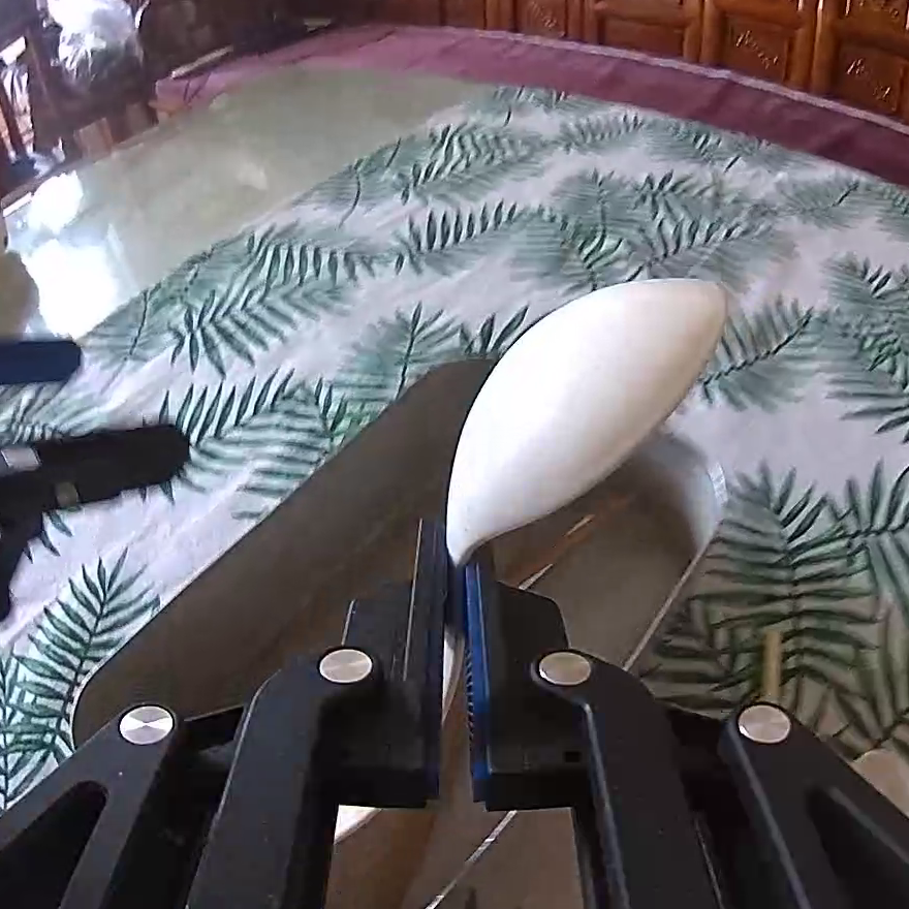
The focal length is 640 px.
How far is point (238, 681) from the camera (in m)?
0.210
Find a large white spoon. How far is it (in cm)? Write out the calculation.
Location: (602, 371)
Edges: (446, 525), (692, 279)
Size in pixels = sqrt((692 - 446)**2 + (525 - 279)**2) = 348 px
Physical size ~ 6.3 cm
Depth = focal length * physical size / size in pixels = 640 * 6.3 / 348 = 11.6 cm
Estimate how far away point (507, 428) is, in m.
0.112
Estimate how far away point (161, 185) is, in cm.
56.2
